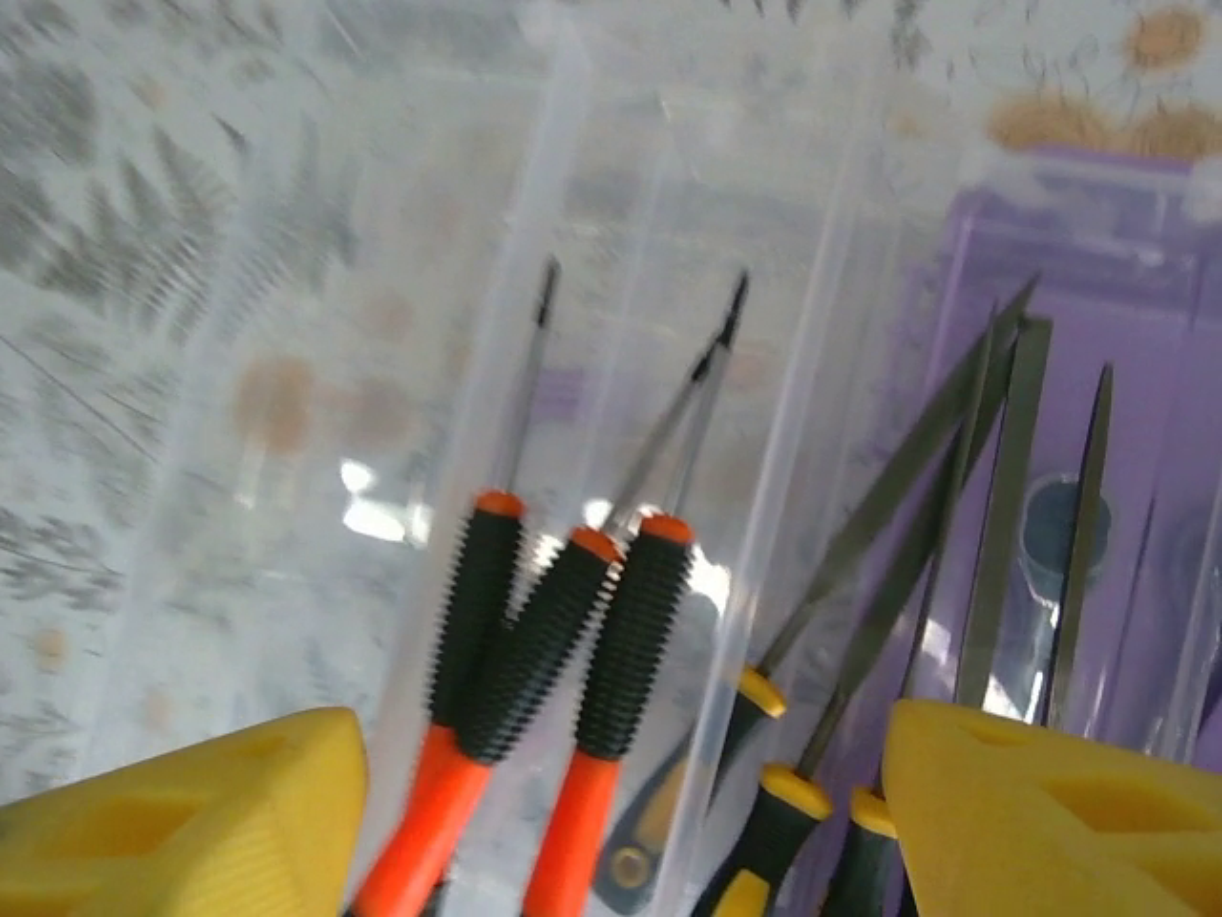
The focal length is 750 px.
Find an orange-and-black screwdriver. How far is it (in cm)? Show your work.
Location: (638, 619)
Edges: (614, 588), (676, 608)
Span in pixels = sqrt((676 - 614)^2 + (608 - 588)^2) = 65 px
Real span ≈ 1.2 cm
Distance = focal length * real span / span in pixels = 750 * 1.2 / 65 = 13.8 cm
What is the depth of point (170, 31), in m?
0.33
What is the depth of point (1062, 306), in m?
0.24
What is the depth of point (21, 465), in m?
0.32
